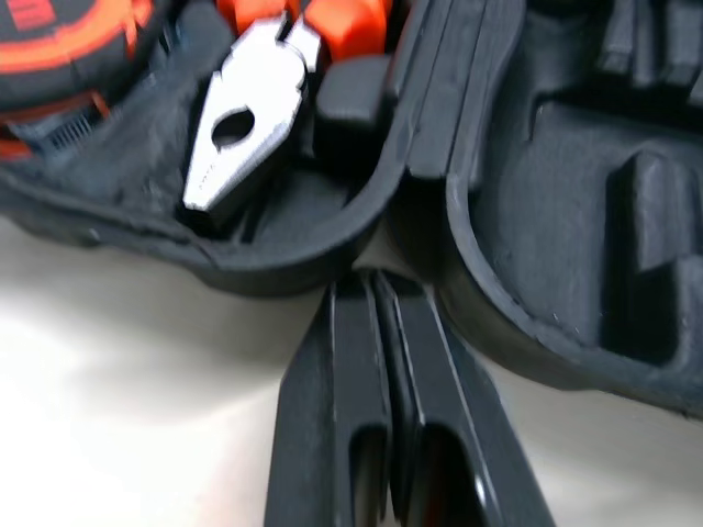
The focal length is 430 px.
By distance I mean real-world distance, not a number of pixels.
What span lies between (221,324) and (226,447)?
1.03 inches

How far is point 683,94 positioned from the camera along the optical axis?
0.356 feet

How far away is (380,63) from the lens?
3.74 inches

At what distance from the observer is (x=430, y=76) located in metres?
0.088

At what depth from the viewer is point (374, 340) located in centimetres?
6.5

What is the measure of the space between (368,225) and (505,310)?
1.05 inches

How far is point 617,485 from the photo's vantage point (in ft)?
0.267

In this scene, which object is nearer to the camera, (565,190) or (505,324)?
(505,324)

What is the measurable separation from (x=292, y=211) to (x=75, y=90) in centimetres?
5.2

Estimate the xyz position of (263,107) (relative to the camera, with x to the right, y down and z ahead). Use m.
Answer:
(-0.018, -0.032, 0.088)

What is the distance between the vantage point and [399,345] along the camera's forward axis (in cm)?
6.5

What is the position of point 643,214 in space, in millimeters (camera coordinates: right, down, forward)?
(63, -10, 92)

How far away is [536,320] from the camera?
0.069 meters

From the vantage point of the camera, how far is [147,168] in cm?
8.3

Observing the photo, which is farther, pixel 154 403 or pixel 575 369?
pixel 154 403

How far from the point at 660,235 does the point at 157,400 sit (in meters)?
0.113

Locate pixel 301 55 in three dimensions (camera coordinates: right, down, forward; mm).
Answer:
(-12, -48, 100)

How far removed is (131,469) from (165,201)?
0.057 metres

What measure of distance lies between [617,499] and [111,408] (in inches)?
4.15

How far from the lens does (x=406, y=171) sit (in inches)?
3.11
